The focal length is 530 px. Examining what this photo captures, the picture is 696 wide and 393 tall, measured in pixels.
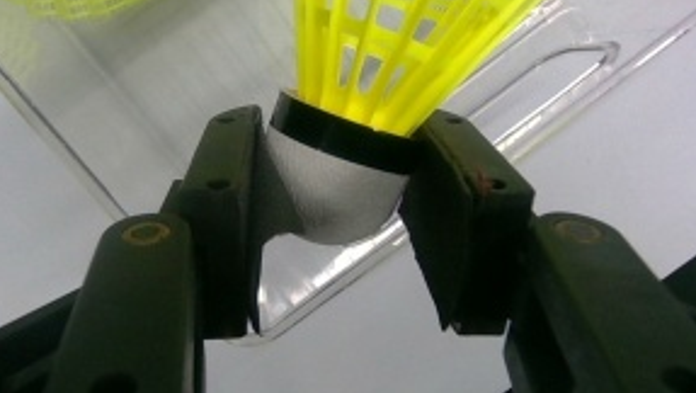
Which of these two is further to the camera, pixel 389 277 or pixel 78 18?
pixel 389 277

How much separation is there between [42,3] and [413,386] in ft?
0.646

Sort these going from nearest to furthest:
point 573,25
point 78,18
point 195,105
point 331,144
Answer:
1. point 331,144
2. point 78,18
3. point 195,105
4. point 573,25

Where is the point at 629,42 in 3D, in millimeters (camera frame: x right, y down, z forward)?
(107, -59, 208)

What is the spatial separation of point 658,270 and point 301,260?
0.155m

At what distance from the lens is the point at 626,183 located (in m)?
0.222

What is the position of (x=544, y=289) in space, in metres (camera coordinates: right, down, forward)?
(0.027, 0.013, 0.074)

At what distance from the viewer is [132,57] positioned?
0.171 metres

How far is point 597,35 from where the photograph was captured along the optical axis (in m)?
0.204

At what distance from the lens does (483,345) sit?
22.7 centimetres

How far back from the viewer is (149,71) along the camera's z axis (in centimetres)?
17.4

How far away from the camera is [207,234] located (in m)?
0.077

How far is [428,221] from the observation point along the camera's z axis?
98 millimetres

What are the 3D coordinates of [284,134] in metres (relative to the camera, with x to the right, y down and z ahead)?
(-0.012, -0.011, 0.094)

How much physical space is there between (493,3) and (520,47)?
12.6cm

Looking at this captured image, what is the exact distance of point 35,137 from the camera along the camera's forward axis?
17.1 cm

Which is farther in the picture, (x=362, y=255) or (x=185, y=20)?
(x=362, y=255)

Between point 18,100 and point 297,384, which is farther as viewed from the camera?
point 297,384

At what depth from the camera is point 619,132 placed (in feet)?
0.709

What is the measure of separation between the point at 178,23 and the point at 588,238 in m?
0.146

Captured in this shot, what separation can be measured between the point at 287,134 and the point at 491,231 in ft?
0.126

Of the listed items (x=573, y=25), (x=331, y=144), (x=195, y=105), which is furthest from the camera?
(x=573, y=25)

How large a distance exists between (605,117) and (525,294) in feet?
0.516
